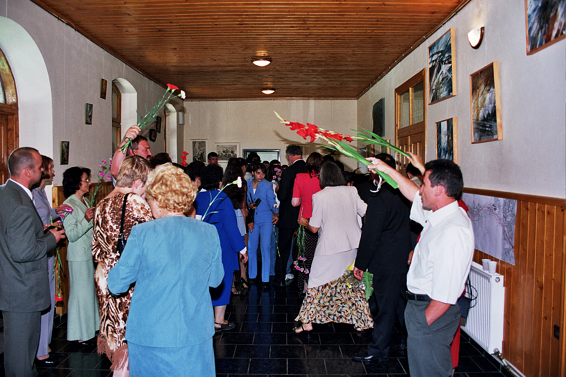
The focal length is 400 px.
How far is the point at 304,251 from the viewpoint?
4.91 meters

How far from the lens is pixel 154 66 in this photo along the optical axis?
732 cm

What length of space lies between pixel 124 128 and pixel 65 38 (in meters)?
2.46

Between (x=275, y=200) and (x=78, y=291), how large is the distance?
2.74m

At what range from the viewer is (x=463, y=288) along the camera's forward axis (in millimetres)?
2076

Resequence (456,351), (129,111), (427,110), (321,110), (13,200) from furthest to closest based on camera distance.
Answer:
(321,110), (129,111), (427,110), (456,351), (13,200)

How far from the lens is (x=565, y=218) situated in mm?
2629

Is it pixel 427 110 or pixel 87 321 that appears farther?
pixel 427 110

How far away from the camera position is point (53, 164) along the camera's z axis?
4520mm

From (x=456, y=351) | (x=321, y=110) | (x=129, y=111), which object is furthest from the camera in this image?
(x=321, y=110)

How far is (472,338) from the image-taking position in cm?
388

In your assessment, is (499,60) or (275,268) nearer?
(499,60)

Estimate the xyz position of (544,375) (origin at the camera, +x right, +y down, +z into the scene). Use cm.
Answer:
(188, 135, 288)

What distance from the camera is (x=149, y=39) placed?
18.9ft

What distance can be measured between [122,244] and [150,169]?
21.9 inches

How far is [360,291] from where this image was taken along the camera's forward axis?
412 cm

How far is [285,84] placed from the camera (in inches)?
361

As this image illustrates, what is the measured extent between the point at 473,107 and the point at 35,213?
13.2ft

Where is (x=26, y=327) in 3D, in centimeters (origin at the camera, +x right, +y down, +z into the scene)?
(-178, 96, 278)

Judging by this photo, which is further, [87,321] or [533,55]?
[87,321]

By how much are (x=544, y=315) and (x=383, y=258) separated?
1.20 m

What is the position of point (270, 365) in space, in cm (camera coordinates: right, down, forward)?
(-11, 152, 345)

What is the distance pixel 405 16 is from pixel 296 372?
4.14 m
